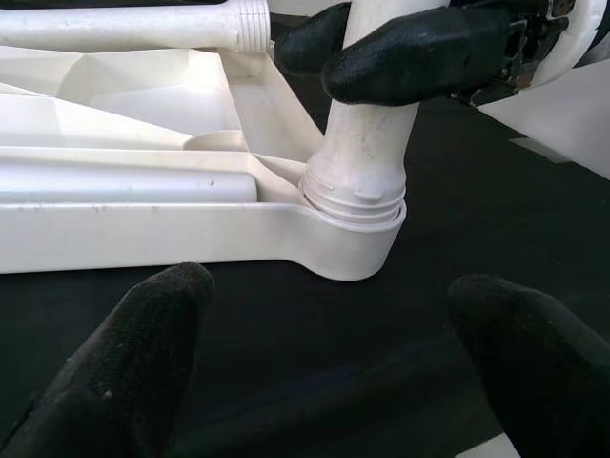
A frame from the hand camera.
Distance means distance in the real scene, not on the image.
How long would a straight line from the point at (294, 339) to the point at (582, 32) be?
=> It's about 161mm.
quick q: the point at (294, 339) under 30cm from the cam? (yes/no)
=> yes
